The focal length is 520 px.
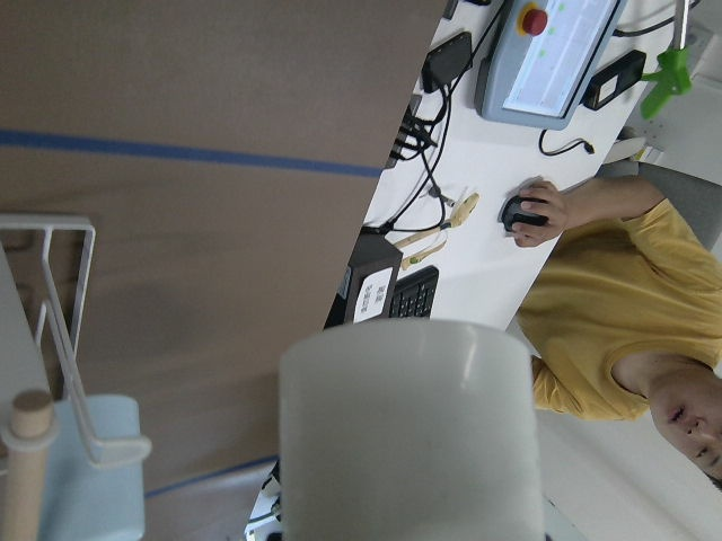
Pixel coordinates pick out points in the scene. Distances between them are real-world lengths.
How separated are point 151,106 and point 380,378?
0.285 metres

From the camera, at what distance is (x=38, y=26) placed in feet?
0.893

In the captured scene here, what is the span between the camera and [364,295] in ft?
2.164

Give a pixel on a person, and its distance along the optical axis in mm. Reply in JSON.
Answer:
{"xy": [609, 304], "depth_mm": 1167}

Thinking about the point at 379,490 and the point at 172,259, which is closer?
the point at 379,490

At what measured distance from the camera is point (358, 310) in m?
0.669

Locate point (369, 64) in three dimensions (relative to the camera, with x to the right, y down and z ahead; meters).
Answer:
(0.006, -0.162, 0.415)

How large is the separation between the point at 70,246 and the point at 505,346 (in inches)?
12.53

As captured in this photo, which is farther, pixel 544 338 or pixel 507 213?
pixel 544 338

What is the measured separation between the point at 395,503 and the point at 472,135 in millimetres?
663

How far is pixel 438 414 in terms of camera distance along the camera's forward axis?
115 millimetres

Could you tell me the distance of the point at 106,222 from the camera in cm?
35.7

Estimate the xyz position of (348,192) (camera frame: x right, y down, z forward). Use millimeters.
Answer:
(-13, -71, 481)

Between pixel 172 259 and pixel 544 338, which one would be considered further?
pixel 544 338

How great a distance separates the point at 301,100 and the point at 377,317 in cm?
37.2

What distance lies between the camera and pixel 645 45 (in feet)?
2.786

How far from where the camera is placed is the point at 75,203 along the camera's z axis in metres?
0.336

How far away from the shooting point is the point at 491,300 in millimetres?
1067

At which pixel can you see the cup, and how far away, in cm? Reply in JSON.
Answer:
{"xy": [406, 434], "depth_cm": 11.4}
